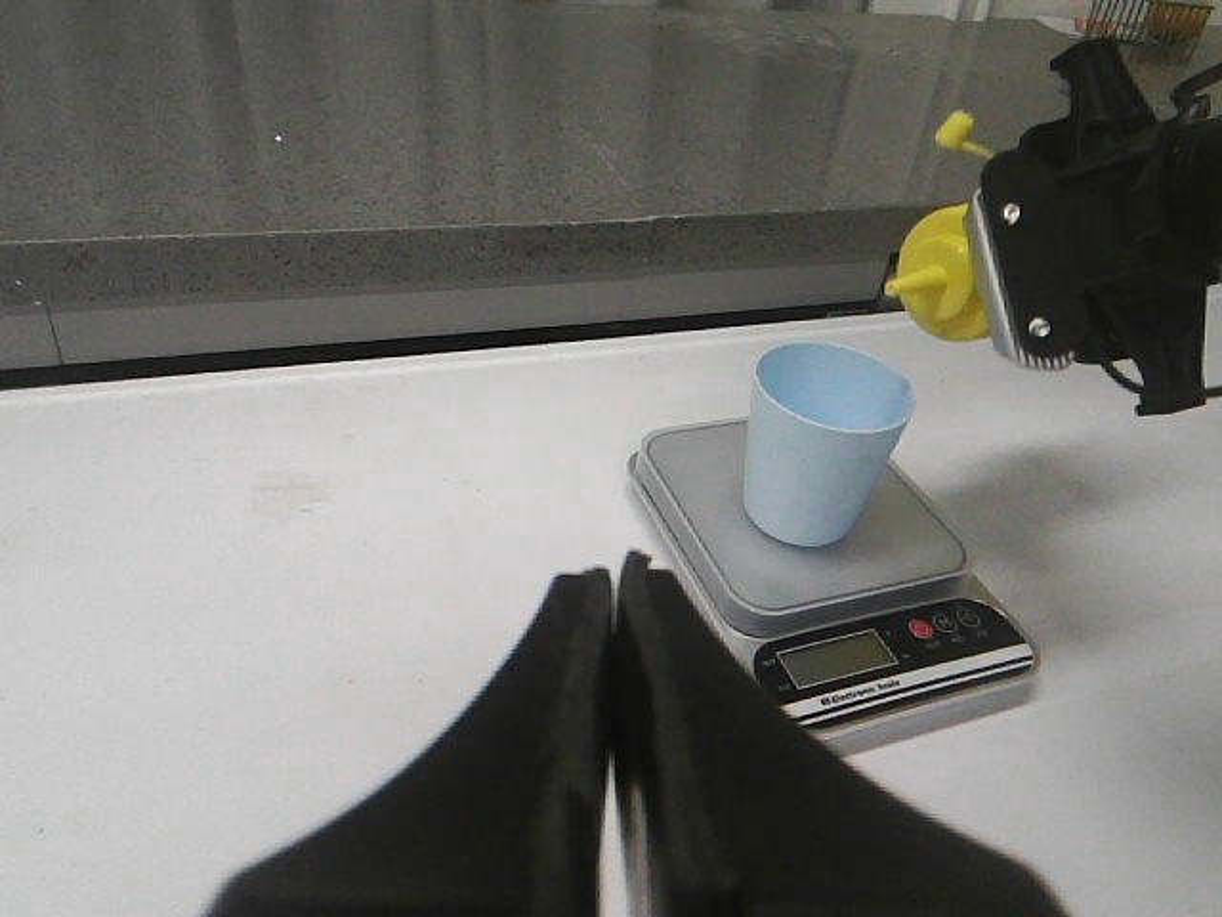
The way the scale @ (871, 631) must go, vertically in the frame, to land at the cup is up.
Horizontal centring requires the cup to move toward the left.
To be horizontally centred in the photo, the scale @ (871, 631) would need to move left.
